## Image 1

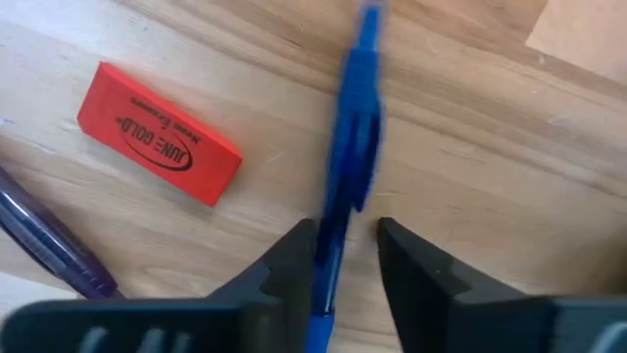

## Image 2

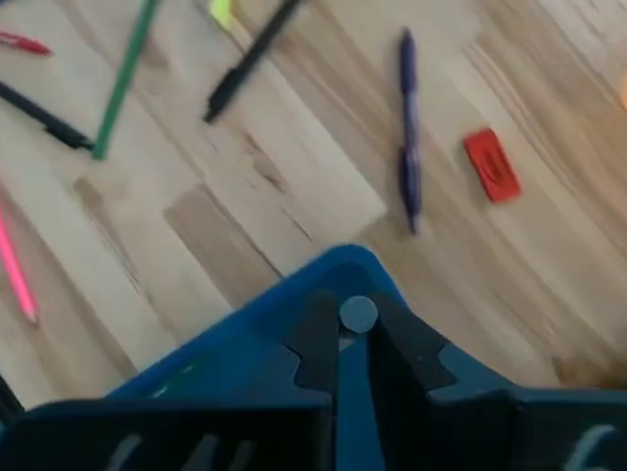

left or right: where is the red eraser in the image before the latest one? left
